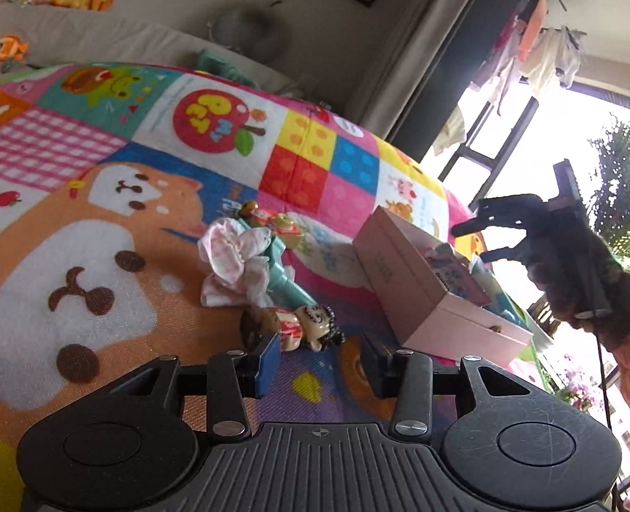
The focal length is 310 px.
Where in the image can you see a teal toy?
(287, 280)

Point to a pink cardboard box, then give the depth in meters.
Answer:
(405, 276), 0.303 meters

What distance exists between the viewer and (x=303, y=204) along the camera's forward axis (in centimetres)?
46.3

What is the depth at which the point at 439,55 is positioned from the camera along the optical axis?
800mm

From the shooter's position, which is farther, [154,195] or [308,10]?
[308,10]

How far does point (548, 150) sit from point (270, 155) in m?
2.74

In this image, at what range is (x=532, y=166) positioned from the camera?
2164 millimetres

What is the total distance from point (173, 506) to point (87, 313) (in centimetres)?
13.6

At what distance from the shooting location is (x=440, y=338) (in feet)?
0.90

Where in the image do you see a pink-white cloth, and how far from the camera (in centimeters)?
[236,262], 19.8 centimeters

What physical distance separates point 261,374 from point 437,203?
618 mm

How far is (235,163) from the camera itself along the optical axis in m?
0.42

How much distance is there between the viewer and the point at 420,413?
0.07 metres

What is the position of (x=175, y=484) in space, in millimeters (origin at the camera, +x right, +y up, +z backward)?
(-26, -42, -41)

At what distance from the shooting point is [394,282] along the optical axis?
0.31 meters

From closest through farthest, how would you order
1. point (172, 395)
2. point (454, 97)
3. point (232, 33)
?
point (172, 395)
point (232, 33)
point (454, 97)

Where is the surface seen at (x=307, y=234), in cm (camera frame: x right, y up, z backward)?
(-0.9, 2.7, -38.2)

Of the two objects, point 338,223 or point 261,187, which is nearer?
point 261,187

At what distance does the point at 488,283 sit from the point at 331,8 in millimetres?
1343

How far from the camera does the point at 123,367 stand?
12.1cm
